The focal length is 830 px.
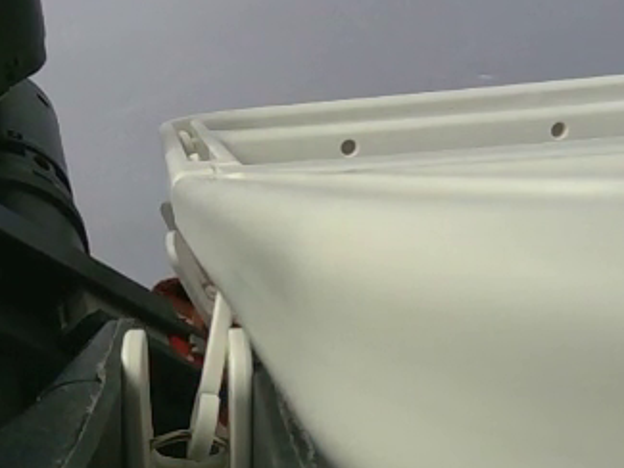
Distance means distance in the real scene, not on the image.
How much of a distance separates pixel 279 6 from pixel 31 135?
583 millimetres

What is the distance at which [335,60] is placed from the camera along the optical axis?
0.821 meters

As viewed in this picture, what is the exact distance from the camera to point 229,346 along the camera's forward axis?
0.394 ft

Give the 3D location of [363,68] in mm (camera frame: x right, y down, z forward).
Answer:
(48, -163, 826)

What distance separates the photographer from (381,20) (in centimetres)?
80.5

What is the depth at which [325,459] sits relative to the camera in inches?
3.28

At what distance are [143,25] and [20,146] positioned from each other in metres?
0.597

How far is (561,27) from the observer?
2.675ft

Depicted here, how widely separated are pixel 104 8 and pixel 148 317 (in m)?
0.655

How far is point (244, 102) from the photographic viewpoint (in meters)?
0.835

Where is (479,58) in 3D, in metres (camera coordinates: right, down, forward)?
(0.157, -0.169, 0.825)

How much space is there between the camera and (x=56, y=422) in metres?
0.091

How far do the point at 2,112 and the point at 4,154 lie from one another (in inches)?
0.63

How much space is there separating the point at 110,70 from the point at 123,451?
779 millimetres

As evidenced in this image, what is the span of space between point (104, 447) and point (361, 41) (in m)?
0.763

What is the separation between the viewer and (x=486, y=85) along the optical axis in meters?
0.837

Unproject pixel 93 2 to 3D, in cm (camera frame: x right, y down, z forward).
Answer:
(-21.4, -22.6, 78.7)

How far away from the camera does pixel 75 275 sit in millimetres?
191
